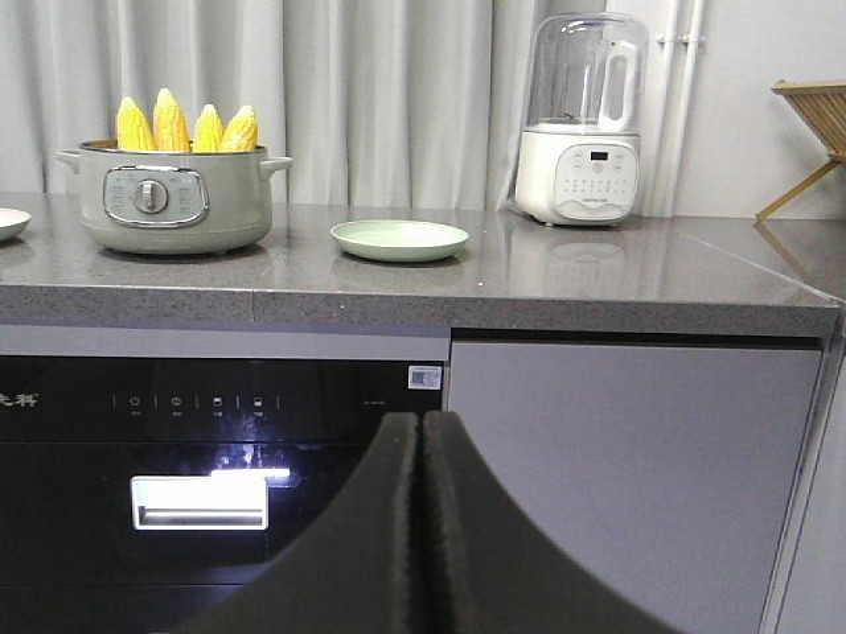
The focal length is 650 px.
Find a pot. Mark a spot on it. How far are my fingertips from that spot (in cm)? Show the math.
Where the fingertips would meet: pixel (426, 459), depth ≈ 12.0 cm
Pot: pixel (148, 201), depth ≈ 78.1 cm
Ahead = object depth - fingertip depth = 78.1 - 12.0 = 66.1 cm
Right of the fingertips ≈ -33.0 cm
Down from the fingertips ≈ -14.4 cm
Total distance = √(ahead² + right² + down²) = √(66.1² + (-33.0)² + (-14.4)²) = 75.3 cm
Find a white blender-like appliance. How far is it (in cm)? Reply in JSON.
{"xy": [579, 141], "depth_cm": 113.8}
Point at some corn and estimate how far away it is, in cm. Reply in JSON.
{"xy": [134, 126], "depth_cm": 92.0}
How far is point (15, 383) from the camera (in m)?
0.762
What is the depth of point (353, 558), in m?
0.072
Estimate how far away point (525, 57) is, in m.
1.278
